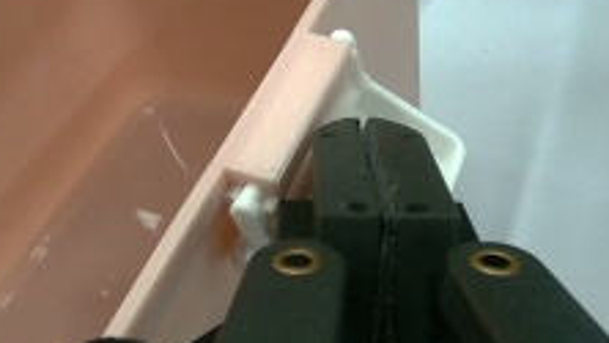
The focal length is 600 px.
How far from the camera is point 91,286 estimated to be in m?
0.232

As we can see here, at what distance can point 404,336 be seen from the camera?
0.082 metres

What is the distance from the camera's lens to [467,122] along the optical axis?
0.843ft

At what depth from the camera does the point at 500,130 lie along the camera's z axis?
9.88 inches

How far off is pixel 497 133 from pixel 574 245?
6.0cm

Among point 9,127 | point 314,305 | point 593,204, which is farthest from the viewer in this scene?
point 9,127

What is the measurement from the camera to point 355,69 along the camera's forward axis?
105 mm

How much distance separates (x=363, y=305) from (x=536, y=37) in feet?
0.796

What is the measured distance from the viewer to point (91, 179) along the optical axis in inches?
10.50

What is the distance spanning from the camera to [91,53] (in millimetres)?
268

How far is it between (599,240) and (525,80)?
0.285 ft

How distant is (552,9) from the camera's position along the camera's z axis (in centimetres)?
29.4

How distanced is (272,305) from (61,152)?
227 mm

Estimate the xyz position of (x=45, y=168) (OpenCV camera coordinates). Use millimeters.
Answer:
(-111, -1, 260)

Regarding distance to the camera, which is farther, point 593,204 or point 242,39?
point 242,39

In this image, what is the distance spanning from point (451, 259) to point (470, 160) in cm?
18.0

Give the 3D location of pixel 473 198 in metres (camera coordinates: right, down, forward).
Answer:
(0.066, 0.011, 0.231)

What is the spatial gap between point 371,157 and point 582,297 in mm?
142

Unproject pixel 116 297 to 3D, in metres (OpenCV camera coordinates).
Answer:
(-0.071, 0.048, 0.228)

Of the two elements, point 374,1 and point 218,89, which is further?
point 218,89

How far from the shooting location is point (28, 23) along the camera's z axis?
9.42 inches

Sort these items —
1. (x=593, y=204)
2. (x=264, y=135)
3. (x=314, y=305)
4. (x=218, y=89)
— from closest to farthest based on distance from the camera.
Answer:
(x=314, y=305) → (x=264, y=135) → (x=593, y=204) → (x=218, y=89)

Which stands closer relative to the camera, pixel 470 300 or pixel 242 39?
pixel 470 300
